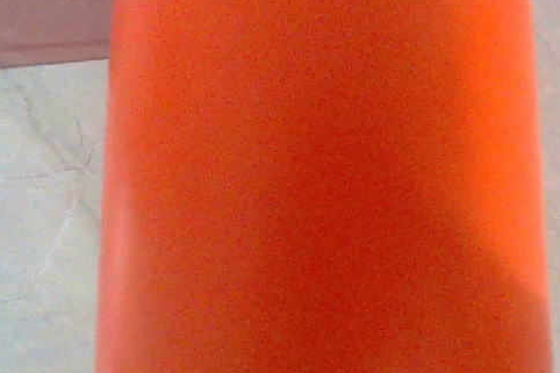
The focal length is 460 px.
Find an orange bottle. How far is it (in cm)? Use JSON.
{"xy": [322, 305], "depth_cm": 4.7}
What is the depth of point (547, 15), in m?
0.095
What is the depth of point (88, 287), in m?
0.148
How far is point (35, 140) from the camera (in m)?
0.131
